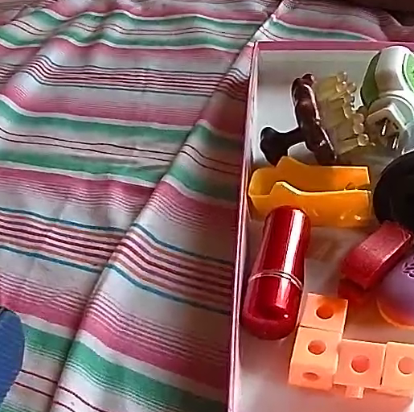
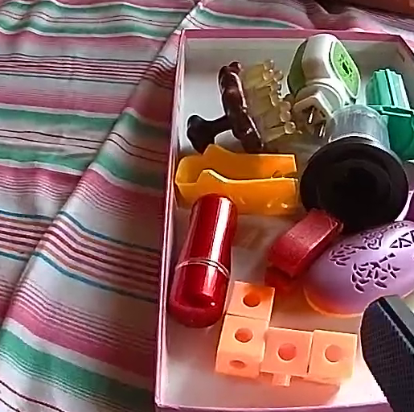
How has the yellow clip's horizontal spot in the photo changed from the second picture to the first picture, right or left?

right

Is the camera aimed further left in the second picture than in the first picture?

no

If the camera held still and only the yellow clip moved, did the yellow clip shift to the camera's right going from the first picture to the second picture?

no

